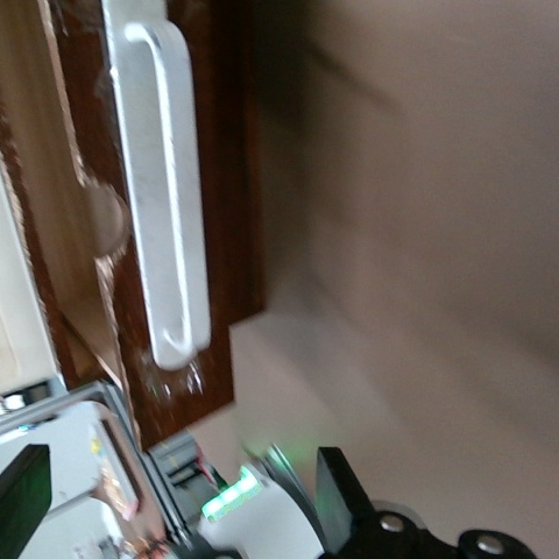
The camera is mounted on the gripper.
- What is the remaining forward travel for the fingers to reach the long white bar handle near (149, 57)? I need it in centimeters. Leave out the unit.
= 8.9
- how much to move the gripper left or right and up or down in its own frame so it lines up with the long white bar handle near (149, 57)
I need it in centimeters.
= left: 2.0 / up: 15.4
